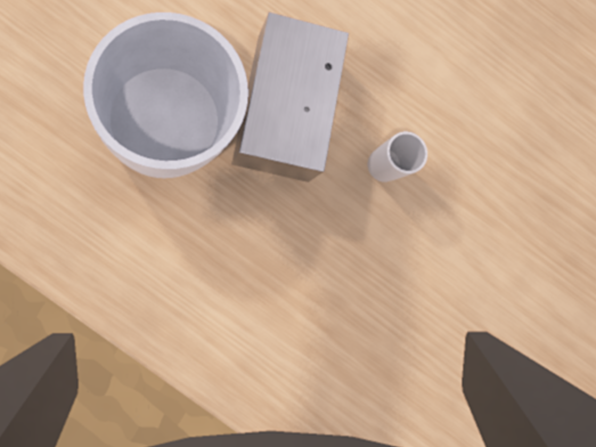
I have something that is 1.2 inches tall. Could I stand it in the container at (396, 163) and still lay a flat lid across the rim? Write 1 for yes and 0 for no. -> 1
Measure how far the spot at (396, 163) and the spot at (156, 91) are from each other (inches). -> 7.6 inches
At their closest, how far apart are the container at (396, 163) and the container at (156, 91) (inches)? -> 4.3 inches
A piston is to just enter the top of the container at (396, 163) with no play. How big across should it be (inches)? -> 1.1 inches
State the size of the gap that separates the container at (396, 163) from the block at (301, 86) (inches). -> 1.6 inches
